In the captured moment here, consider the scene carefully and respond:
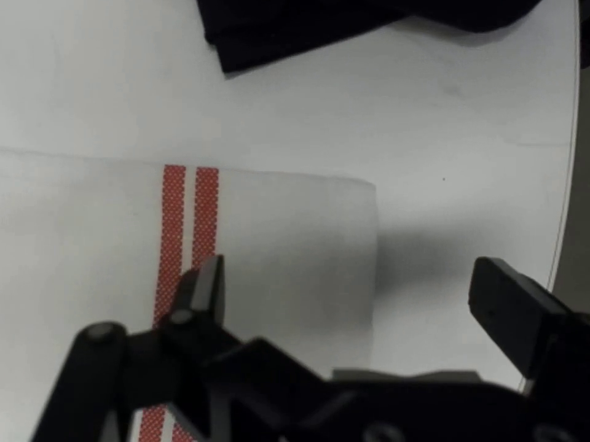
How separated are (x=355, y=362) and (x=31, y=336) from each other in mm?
150

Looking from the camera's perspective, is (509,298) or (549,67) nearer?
(509,298)

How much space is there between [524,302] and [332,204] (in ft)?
0.275

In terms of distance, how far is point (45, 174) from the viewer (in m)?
0.205

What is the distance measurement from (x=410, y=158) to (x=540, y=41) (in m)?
0.068

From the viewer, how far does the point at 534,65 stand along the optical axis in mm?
190

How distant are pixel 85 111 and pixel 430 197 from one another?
0.523 feet

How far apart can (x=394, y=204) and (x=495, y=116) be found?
53 mm

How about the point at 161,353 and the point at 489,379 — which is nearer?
the point at 161,353

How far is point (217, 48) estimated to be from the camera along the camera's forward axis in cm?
19.6

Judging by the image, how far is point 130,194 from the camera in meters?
0.202

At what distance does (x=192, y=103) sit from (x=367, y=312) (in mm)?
120

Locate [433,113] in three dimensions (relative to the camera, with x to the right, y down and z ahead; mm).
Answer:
(57, -45, 193)

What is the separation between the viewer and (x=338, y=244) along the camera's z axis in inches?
7.67

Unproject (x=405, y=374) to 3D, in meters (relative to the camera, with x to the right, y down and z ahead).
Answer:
(0.046, 0.064, 0.192)

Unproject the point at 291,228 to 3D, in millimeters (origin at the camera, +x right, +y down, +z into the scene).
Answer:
(-2, 3, 197)

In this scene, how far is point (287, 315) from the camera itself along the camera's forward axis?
19.6cm

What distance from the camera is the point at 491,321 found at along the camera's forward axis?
0.153 meters

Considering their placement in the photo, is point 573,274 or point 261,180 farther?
point 573,274

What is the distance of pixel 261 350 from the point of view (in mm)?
97

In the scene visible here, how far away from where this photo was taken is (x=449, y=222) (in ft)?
0.628

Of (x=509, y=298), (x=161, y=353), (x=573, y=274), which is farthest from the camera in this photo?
(x=573, y=274)

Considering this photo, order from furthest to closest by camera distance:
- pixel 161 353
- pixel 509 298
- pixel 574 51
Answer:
1. pixel 574 51
2. pixel 509 298
3. pixel 161 353
